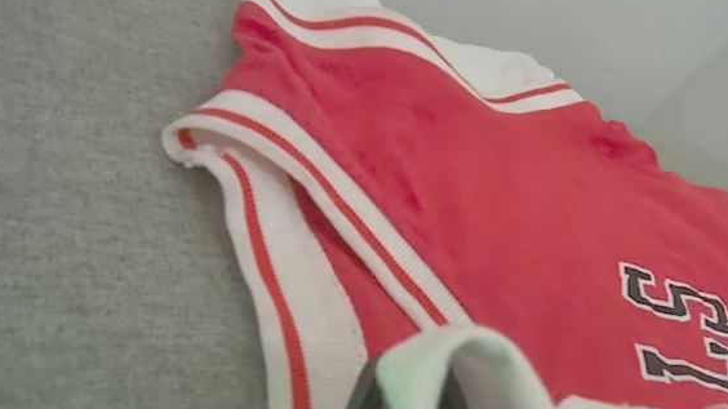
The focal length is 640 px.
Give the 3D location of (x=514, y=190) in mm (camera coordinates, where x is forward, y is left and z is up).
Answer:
(224, -53, 5)

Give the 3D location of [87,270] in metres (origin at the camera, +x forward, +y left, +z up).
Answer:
(0.134, 0.057, -0.014)

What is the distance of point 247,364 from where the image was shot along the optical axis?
135 mm

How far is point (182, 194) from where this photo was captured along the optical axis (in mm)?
160

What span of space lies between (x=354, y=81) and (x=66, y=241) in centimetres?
11.1

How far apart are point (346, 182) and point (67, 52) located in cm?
8.1

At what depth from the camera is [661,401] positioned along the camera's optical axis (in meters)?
0.185

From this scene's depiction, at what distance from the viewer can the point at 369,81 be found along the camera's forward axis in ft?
0.724

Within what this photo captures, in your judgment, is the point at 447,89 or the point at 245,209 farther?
the point at 447,89

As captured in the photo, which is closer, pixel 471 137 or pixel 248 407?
pixel 248 407

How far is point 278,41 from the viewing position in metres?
0.213

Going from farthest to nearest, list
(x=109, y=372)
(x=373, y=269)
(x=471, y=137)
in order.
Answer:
(x=471, y=137)
(x=373, y=269)
(x=109, y=372)

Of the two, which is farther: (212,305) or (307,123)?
(307,123)

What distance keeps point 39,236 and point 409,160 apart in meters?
0.108

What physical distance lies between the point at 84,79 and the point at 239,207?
0.055m

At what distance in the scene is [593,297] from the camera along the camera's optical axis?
0.204 metres

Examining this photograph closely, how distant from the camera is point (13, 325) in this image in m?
0.120

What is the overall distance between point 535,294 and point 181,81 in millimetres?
122

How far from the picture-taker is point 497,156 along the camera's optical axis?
0.234 meters

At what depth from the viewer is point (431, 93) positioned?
0.755 ft

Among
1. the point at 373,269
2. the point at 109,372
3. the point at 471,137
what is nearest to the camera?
the point at 109,372

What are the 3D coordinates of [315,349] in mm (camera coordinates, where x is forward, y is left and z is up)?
(140, 11, -32)

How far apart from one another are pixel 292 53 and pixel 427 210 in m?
0.069
